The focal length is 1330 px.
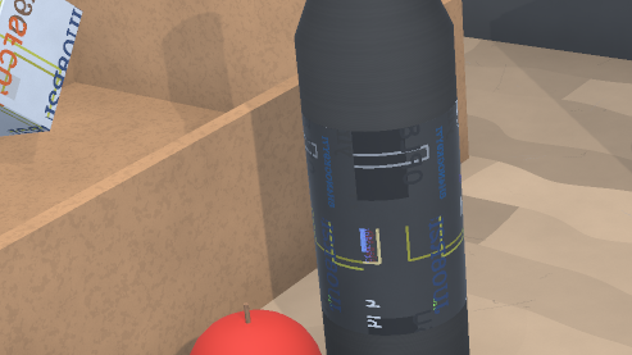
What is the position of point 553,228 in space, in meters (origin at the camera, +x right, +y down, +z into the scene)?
(0.148, 0.032, 0.835)

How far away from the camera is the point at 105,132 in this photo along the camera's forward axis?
104.3cm

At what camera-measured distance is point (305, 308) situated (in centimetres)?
77.3

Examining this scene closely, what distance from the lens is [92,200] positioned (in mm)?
650

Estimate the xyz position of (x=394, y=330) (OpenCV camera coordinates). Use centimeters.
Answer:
(3.9, 7.5, 66.0)

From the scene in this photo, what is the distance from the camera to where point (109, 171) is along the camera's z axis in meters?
0.974

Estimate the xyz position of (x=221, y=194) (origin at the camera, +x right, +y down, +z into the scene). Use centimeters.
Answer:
(-5.2, 0.9, 72.8)

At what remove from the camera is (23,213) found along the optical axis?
920 mm

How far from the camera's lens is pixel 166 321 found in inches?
27.97

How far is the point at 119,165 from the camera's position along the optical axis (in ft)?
3.217

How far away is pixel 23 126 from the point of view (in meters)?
0.885

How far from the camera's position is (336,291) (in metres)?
0.666
